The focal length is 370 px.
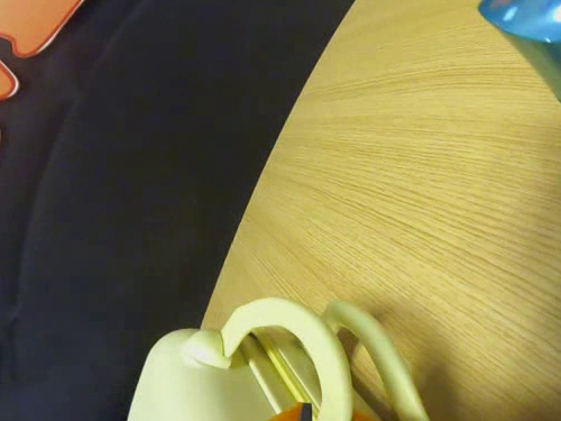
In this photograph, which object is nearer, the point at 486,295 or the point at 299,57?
the point at 486,295

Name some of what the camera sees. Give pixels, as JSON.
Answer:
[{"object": "suitcase handle", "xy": [322, 367]}]

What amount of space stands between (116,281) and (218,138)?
11.94 inches

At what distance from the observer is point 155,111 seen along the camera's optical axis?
0.494 metres

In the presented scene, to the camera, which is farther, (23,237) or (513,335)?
(23,237)

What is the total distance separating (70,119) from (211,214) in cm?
28.6

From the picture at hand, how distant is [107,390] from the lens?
55.4 cm

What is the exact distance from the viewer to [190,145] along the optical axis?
0.533 meters

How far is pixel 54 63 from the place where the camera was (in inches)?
15.71

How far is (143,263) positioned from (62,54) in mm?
394

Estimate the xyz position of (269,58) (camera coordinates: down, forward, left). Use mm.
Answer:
(-284, 544, 23)

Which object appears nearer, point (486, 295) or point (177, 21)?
point (486, 295)

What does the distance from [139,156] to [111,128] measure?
66 mm

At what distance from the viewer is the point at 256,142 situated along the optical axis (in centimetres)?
57.7

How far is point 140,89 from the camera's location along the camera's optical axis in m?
0.474

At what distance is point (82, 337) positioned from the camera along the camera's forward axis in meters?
0.520

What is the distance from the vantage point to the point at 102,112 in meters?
0.459

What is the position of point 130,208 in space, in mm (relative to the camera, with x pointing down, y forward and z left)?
(-10, 517, 229)
